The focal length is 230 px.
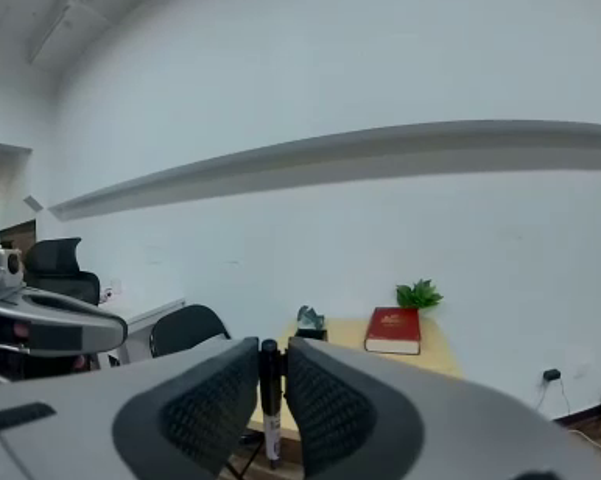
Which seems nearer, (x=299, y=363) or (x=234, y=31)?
(x=299, y=363)

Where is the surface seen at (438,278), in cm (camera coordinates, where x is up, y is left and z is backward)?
(-16.2, -57.4, -92.1)

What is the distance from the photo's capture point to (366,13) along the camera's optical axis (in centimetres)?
75.5

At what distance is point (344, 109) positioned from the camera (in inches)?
32.25

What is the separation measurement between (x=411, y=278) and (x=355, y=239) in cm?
28.8

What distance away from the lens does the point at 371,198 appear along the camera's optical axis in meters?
0.973

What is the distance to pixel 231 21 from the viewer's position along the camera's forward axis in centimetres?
92.8

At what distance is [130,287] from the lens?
4.831 ft

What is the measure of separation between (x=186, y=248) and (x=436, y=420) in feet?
4.646

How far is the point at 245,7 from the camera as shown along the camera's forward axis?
35.48 inches

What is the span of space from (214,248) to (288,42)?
109.1 cm

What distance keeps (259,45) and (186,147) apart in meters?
0.617

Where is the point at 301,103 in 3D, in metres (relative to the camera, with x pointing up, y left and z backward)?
(0.550, -0.012, -0.864)

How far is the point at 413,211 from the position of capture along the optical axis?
36.63 inches

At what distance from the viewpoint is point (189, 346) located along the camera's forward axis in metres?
0.971

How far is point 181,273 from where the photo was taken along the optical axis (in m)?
1.302

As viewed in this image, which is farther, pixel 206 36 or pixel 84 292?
pixel 206 36

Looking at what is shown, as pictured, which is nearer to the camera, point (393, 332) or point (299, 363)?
point (299, 363)

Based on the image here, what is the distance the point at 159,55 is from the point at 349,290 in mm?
1778

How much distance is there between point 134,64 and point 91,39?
4.467 ft

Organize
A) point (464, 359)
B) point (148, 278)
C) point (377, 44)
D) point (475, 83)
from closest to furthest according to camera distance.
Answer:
point (475, 83), point (377, 44), point (464, 359), point (148, 278)

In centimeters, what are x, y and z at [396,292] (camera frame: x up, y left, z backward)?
(-22.3, -40.9, -97.5)

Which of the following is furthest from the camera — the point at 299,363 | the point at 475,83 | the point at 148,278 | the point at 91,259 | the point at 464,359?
the point at 91,259
